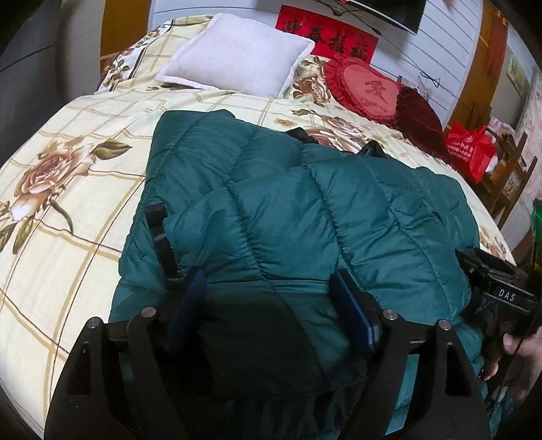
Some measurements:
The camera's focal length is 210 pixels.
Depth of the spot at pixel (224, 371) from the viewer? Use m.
Somewhere near 0.076 m.
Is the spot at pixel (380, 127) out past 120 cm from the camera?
nope
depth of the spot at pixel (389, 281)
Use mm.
Looks like 109 mm.
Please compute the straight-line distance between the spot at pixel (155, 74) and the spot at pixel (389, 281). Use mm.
Close to 787 mm.
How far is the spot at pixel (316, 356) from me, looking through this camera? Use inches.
The depth is 3.3 in.
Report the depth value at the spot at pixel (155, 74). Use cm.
Looks like 48.4 cm.
